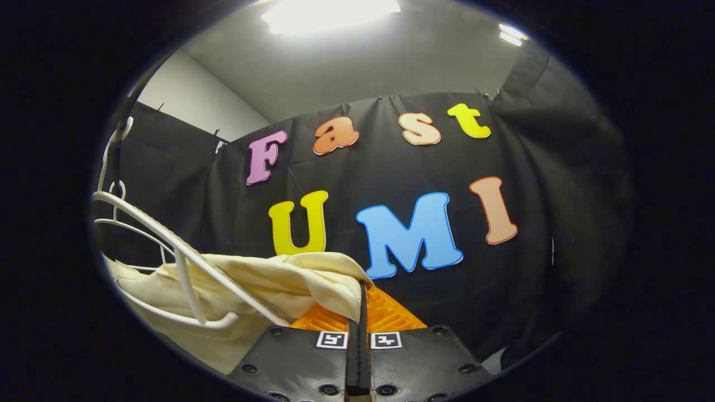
Operator: For this image, is the surface at [211, 172] less than 20 inches away from the camera?
A: Yes
B: No
Robot: B
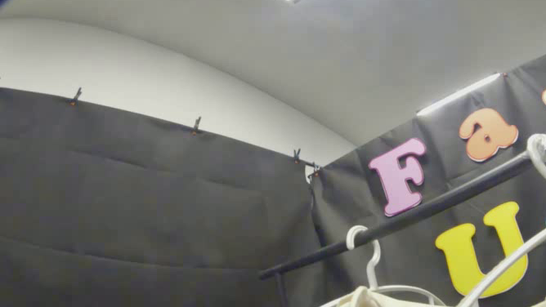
Operator: For this image, is the surface at [519, 205] less than 40 inches away from the camera?
A: No
B: Yes
Robot: B
